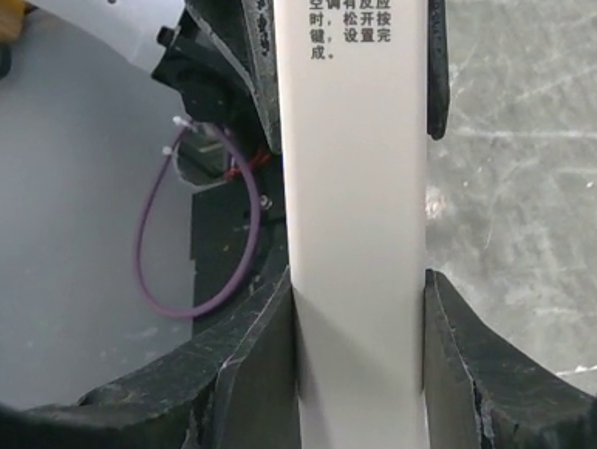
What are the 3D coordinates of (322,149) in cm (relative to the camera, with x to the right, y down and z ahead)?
(0.5, -1.5, 12.0)

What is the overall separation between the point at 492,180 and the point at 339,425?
0.342 meters

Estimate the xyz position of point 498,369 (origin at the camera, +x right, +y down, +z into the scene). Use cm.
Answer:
(2.8, 2.0, 8.3)

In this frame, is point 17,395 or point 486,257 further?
point 17,395

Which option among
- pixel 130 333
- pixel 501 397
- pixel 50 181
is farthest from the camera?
pixel 50 181

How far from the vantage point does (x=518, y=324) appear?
39.3cm

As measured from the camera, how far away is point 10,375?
59.5 cm

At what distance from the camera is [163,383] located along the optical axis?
0.275 ft

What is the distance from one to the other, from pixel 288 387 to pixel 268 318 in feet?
0.068

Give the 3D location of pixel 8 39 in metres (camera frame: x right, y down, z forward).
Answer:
(-0.360, -0.232, 0.807)

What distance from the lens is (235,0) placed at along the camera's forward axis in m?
0.176

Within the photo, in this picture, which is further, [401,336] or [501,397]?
[401,336]

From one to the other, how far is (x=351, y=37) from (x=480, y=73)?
1.327ft

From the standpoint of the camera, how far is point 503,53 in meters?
0.479

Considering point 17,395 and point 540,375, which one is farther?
point 17,395

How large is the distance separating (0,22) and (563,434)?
88.3 cm

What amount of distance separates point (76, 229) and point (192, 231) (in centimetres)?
14.5

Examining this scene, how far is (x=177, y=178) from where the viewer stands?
1.938 ft

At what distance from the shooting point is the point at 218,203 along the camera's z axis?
21.60 inches

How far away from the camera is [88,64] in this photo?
73.1 cm

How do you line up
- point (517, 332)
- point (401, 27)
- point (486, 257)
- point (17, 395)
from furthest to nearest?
point (17, 395), point (486, 257), point (517, 332), point (401, 27)

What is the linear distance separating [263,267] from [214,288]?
0.154 ft

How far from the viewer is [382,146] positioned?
0.389ft
